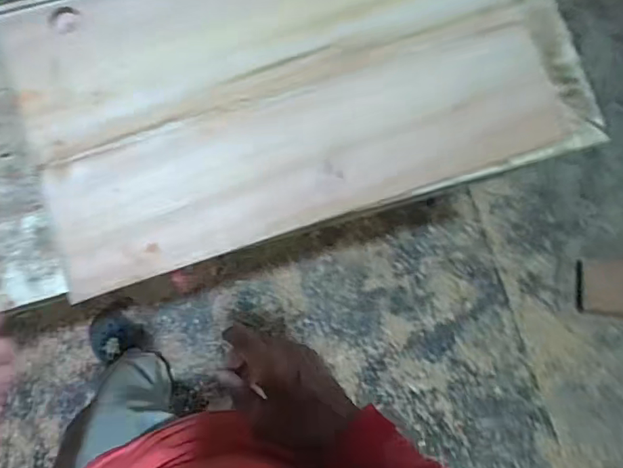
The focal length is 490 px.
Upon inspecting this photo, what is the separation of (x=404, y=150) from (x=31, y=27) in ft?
1.524

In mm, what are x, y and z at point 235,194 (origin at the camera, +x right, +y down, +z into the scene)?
(-89, -45, 560)

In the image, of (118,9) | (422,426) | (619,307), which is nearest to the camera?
(118,9)

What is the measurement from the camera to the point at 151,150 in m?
0.543

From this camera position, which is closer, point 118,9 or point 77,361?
point 118,9

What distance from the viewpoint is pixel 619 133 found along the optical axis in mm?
1710

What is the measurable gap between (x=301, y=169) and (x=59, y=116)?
291 mm

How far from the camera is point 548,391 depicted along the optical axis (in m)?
1.548

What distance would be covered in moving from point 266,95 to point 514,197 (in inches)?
48.22

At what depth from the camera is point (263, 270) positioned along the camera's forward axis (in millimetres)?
1415

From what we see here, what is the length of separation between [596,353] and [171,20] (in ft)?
5.146

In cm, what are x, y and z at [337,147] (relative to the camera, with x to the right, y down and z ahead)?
(2.8, -10.3, 60.3)

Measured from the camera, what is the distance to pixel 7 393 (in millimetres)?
1236

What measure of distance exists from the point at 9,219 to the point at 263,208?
0.298m

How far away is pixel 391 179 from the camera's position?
0.605 meters

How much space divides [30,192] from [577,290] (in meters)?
1.564

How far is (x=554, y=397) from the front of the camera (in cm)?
155.1

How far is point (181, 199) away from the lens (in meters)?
0.544

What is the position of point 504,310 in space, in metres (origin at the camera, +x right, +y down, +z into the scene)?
(0.554, 0.225, 1.542)

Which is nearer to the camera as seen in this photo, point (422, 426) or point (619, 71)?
point (422, 426)

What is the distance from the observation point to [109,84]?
1.853 ft

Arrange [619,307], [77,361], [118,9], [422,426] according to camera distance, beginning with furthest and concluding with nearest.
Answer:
[619,307]
[422,426]
[77,361]
[118,9]

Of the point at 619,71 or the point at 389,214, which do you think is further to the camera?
the point at 619,71
